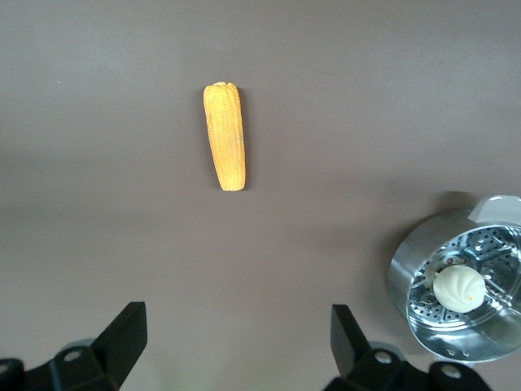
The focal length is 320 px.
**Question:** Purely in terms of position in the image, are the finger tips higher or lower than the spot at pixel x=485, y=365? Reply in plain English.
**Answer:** In the image, the finger tips appear higher than the spot at pixel x=485, y=365.

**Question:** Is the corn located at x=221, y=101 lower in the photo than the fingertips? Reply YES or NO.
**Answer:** NO.

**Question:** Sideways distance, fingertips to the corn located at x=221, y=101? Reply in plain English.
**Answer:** Centering the tool tip on the corn located at x=221, y=101 calls for a sideways translation of 0.042 m to the left.

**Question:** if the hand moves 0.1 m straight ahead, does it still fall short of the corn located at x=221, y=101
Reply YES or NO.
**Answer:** YES

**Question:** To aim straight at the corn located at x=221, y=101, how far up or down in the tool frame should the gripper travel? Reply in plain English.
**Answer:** In the gripper frame, the vertical correction needed to align with the corn located at x=221, y=101 is 0.158 m up.

